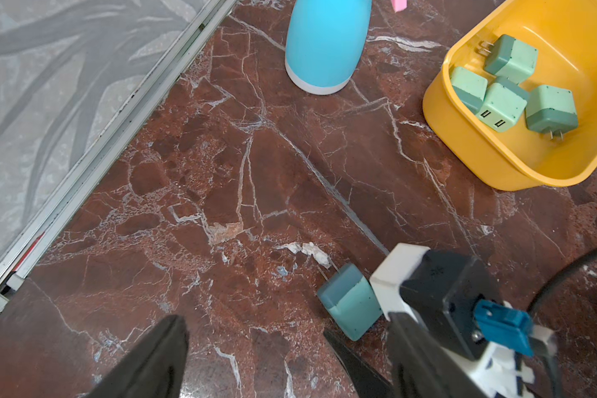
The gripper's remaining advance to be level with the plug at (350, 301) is 10 centimeters.
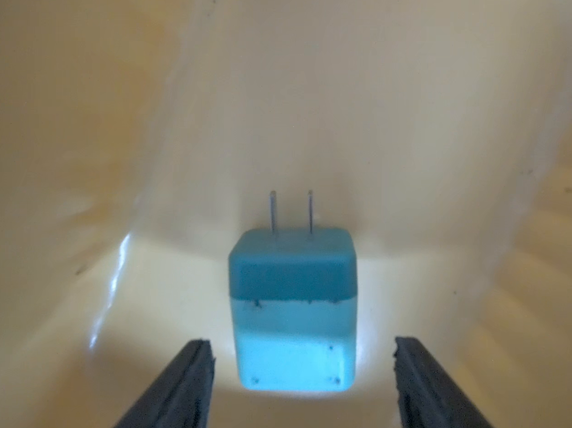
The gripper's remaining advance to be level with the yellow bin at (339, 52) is 5 centimeters.
